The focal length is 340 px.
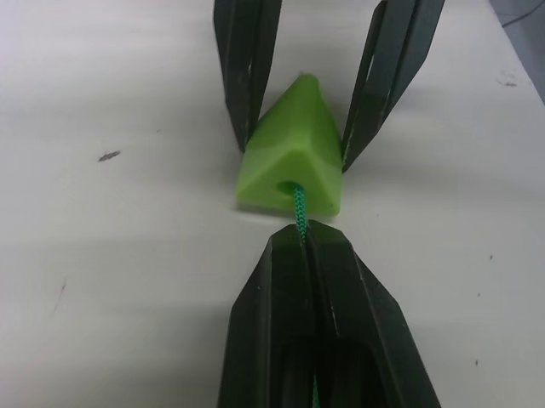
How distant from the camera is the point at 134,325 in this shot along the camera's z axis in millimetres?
86

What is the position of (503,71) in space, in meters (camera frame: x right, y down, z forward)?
(0.096, -0.055, 0.138)

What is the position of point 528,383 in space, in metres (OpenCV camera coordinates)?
(0.062, 0.043, 0.080)

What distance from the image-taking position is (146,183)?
0.352 ft

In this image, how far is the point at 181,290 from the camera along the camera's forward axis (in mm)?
90

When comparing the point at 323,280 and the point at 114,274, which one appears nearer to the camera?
the point at 323,280

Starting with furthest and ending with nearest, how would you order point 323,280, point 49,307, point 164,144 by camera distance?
point 164,144 → point 49,307 → point 323,280

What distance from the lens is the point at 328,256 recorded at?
74mm

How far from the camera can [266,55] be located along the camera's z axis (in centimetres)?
9.7

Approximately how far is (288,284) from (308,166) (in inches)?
1.24

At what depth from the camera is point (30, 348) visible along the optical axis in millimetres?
83

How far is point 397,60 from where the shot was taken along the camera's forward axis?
0.09 m

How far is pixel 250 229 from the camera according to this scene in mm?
99

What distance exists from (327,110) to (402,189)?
35 mm

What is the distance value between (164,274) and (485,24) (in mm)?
175

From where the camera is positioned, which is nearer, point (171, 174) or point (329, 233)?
point (329, 233)

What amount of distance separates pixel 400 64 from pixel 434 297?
63mm

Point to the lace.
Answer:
[299, 204]
